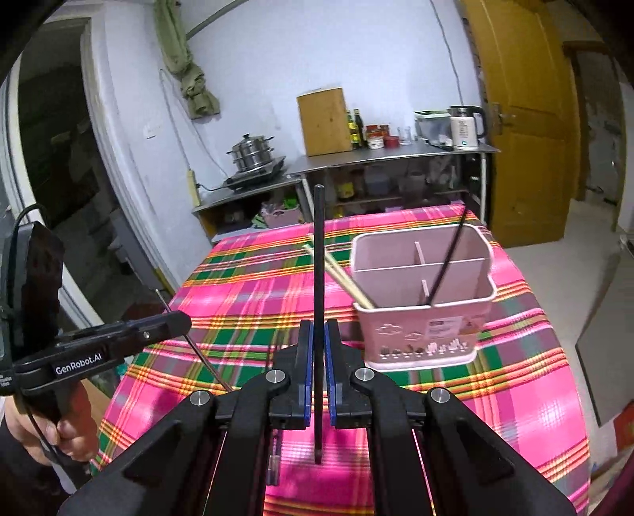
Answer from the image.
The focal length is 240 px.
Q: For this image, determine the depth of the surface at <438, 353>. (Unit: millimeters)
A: 250 mm or so.
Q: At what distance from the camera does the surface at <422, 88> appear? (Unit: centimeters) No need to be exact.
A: Estimated at 117 cm.
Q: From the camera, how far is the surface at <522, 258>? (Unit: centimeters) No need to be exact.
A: Its depth is about 121 cm.
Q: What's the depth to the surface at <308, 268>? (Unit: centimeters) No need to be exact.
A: Approximately 50 cm.
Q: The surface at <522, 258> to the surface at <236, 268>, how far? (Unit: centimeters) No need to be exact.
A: roughly 172 cm
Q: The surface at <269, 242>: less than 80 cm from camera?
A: Yes
